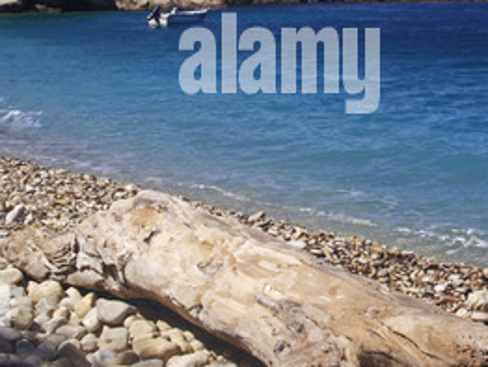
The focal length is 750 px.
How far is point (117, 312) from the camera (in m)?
5.926
